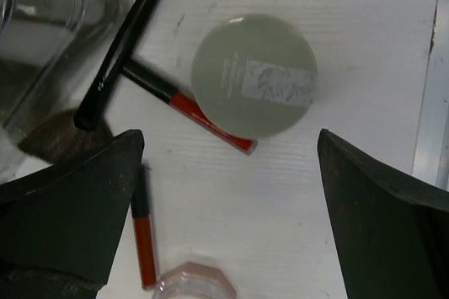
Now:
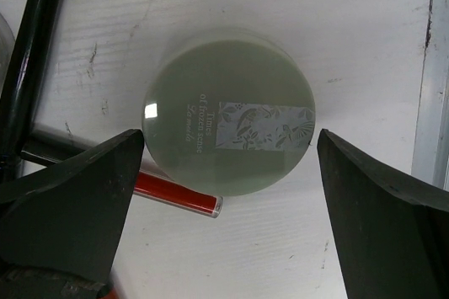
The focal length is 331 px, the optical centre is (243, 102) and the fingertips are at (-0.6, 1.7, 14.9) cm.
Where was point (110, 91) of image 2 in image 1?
[186, 48]
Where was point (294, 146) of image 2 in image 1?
[299, 102]
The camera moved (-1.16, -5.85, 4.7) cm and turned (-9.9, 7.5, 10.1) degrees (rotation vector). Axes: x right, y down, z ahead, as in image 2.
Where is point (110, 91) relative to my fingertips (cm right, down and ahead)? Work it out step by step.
Match in image 1: (186, 48)
Lens distortion: small
Without the rotation = (186, 48) rotated by (9.9, -7.5, -10.1) degrees = (122, 0)
Parallax in y = 0 − 91 = -91 px
Pixels from centre = 0 − 102 = -102 px
Depth = (focal length × move down − pixels from centre × move ahead) ÷ parallax = (331 × (-5.85) − (-102) × 4.7) ÷ (-91) = (-1936.35 − (-479.4)) ÷ (-91) = -1456.95 ÷ (-91) = 16.0 cm
Right of the camera = (x − centre x) × depth ÷ focal length = (110 − 243) × 16.0 ÷ 331 = -6.4 cm
Down from the camera = (y − centre y) × depth ÷ focal length = (91 − 102) × 16.0 ÷ 331 = -0.5 cm
From the fingertips = (right, down, depth) − fingertips = (-6.4, -0.5, 16.0) − (-0.6, 1.7, 14.9) = (-5.8, -2.2, 1.1) cm
Is that point where the fingertips would close? no
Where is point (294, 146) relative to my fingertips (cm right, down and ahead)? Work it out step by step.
Match in image 1: (299, 102)
Lens distortion: small
Without the rotation = (299, 102) rotated by (9.9, -7.5, -10.1) degrees = (250, 39)
Parallax in y = 39 − 146 = -107 px
Pixels from centre = 39 − 102 = -63 px
Depth = (focal length × move down − pixels from centre × move ahead) ÷ parallax = (331 × (-5.85) − (-63) × 4.7) ÷ (-107) = (-1936.35 − (-296.1)) ÷ (-107) = -1640.25 ÷ (-107) = 15.3 cm
Right of the camera = (x − centre x) × depth ÷ focal length = (294 − 243) × 15.3 ÷ 331 = 2.4 cm
Down from the camera = (y − centre y) × depth ÷ focal length = (146 − 102) × 15.3 ÷ 331 = 2.0 cm
From the fingertips = (right, down, depth) − fingertips = (2.4, 2.0, 15.3) − (-0.6, 1.7, 14.9) = (3.0, 0.3, 0.4) cm
Is that point where the fingertips would close? maybe
